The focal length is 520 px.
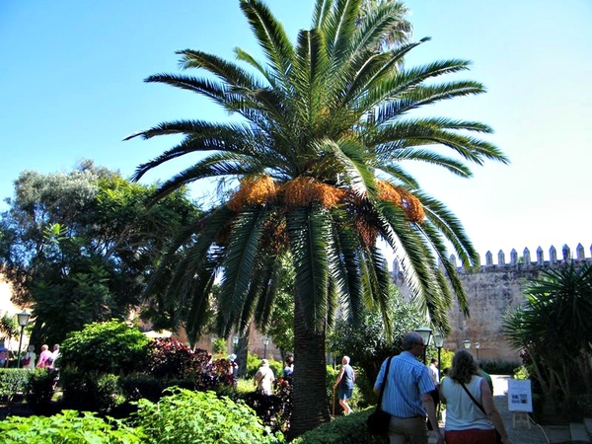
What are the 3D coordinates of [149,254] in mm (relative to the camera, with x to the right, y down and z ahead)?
(-6510, 1425, 23125)

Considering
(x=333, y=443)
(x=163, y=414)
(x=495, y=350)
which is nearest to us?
(x=163, y=414)

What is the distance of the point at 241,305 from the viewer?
22.9 feet

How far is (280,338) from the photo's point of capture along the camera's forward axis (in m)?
22.9

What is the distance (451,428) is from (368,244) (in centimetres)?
421

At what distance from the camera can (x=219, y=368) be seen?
1196cm

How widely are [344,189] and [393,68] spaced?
241 centimetres

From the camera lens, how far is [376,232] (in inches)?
328

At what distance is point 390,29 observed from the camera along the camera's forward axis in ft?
28.5

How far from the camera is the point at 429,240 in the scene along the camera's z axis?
9016 millimetres

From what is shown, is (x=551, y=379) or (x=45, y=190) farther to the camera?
(x=45, y=190)

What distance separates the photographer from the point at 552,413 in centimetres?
1282

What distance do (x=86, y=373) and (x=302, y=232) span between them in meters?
7.00

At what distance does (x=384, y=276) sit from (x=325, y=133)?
2.47 m

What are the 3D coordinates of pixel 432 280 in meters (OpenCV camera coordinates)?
(1.94, 0.83, 7.38)

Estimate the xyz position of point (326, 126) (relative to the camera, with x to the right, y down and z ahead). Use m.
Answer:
(0.48, -1.53, 8.36)

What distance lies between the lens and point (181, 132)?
8.77 m

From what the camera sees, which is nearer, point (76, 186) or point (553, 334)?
point (553, 334)

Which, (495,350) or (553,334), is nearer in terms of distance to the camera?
(553,334)

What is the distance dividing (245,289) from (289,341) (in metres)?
16.6

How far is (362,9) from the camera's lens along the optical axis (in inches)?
609

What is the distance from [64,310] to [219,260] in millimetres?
12381

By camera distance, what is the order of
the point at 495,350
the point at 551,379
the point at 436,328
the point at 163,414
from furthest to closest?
the point at 495,350
the point at 551,379
the point at 436,328
the point at 163,414
